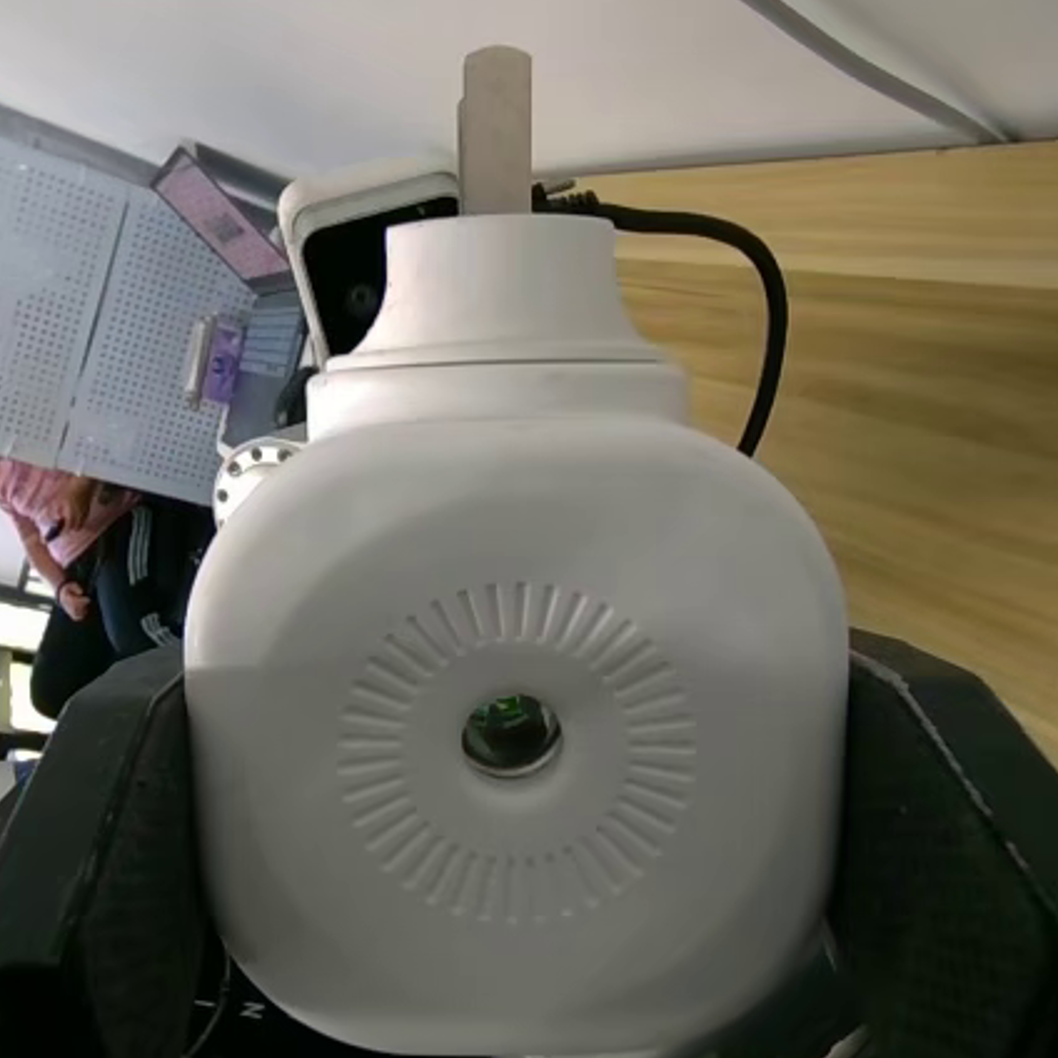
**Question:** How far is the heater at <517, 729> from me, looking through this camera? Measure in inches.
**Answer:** 3.3 in

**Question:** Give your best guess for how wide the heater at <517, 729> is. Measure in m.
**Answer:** 0.051 m

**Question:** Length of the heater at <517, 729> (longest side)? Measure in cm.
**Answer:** 9.6 cm

